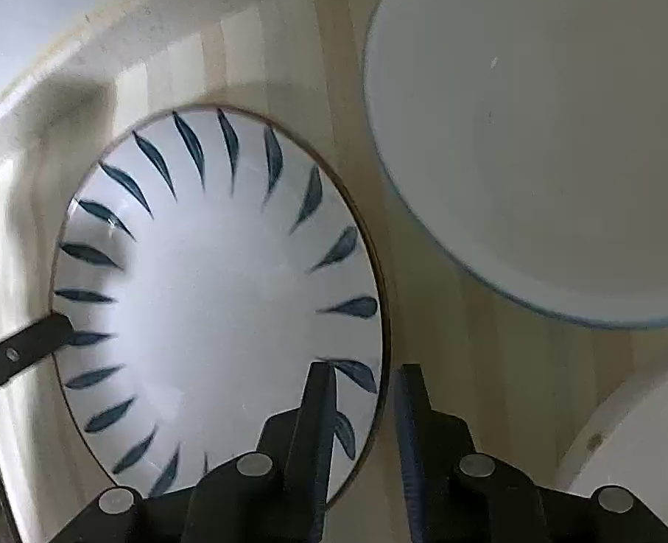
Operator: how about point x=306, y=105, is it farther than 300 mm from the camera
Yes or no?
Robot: no
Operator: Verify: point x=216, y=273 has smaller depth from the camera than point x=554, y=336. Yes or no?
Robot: no
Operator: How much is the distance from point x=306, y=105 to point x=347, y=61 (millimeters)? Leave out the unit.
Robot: 24
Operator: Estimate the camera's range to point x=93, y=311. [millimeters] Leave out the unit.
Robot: 208
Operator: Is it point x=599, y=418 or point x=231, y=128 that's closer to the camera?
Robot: point x=599, y=418
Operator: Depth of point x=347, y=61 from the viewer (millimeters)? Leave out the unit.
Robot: 165
